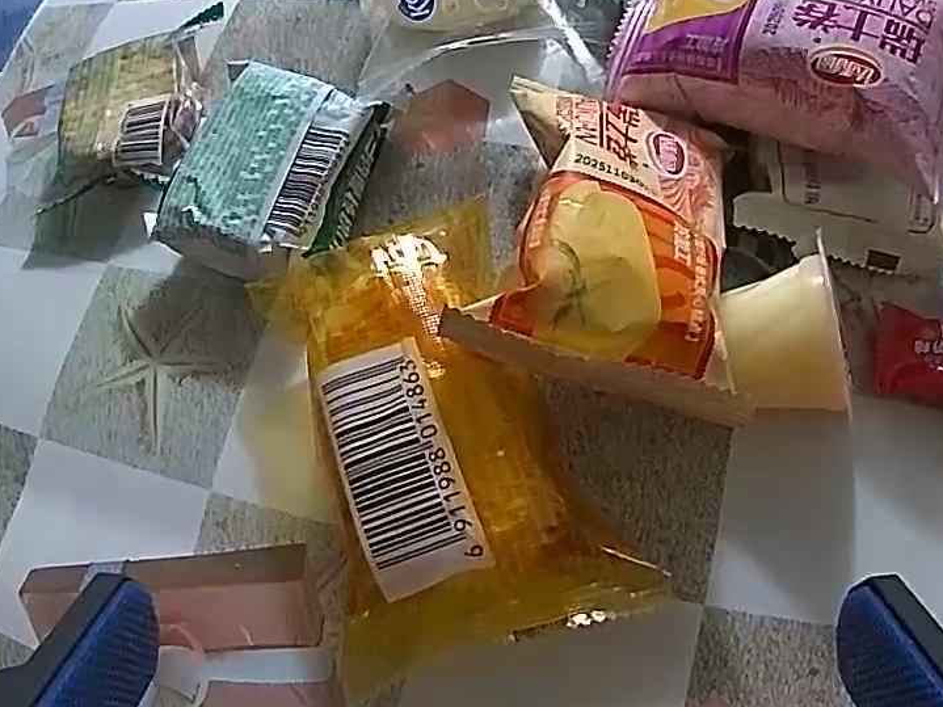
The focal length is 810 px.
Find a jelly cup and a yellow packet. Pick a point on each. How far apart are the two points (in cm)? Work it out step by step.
Jelly cup: pixel (783, 335), depth ~ 17.2 cm
Yellow packet: pixel (442, 445), depth ~ 16.5 cm
Offset in the image plane ~ 7.9 cm
Depth offset = 17.2 - 16.5 = 0.7 cm
Straight-line distance = sqrt(offset in the image plane**2 + depth offset**2) = sqrt(7.9**2 + 0.7**2) = 7.9 cm
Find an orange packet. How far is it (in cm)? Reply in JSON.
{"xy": [627, 264], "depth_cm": 16.7}
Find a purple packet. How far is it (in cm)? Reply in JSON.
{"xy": [811, 58], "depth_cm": 17.6}
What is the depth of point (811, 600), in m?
0.178
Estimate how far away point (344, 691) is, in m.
0.182
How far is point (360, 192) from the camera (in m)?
0.233
